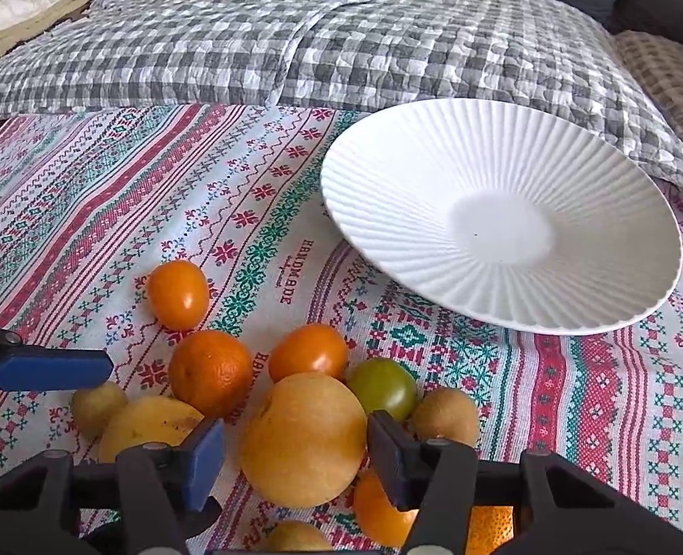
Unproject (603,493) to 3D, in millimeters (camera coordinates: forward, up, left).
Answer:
(68, -38, -50)

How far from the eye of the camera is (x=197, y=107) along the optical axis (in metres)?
0.400

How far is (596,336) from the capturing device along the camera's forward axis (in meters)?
0.214

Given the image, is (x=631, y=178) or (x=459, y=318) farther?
(x=631, y=178)

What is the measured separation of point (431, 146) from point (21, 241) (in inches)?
12.17

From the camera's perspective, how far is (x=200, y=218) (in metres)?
0.284

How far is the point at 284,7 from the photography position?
0.425 m

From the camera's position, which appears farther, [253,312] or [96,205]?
[96,205]

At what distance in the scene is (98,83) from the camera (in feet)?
1.399

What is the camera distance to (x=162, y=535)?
0.057 meters

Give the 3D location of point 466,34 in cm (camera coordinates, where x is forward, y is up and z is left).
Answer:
(37.3, 22.6, -12.0)

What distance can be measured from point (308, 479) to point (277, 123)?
0.300m

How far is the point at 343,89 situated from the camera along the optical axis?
367 mm

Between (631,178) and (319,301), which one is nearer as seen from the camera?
(319,301)

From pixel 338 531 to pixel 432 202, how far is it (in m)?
0.197

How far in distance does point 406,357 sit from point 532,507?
13.8 cm

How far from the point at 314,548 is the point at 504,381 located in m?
0.113

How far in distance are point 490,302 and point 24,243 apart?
319mm

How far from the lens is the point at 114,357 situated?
0.696 ft

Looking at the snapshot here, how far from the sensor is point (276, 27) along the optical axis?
1.276 feet

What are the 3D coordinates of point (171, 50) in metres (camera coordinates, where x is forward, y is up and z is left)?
(0.403, 0.235, 0.165)

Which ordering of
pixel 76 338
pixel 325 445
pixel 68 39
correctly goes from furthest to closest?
pixel 68 39 > pixel 76 338 > pixel 325 445

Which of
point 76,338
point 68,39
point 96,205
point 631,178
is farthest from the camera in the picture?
point 68,39
